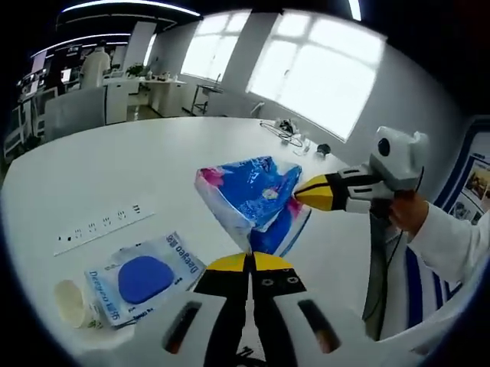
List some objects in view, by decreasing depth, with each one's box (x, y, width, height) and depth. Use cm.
- green potted plant: [126, 63, 18, 14], 187.5 cm
- small black device: [317, 143, 14, 13], 128.6 cm
- blue oval object: [118, 256, 56, 48], 18.7 cm

